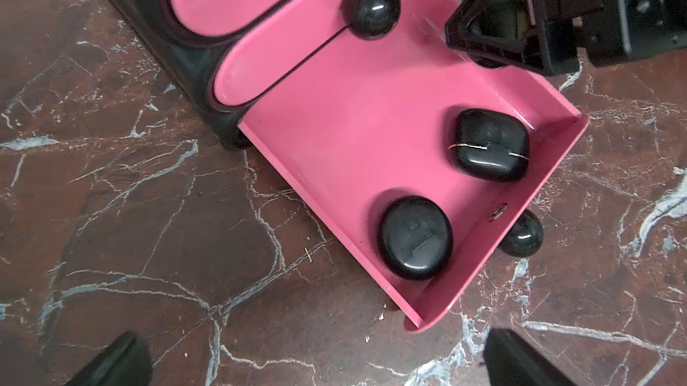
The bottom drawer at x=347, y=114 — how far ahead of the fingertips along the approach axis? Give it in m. 0.172
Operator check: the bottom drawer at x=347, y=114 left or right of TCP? right
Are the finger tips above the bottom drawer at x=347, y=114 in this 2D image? no
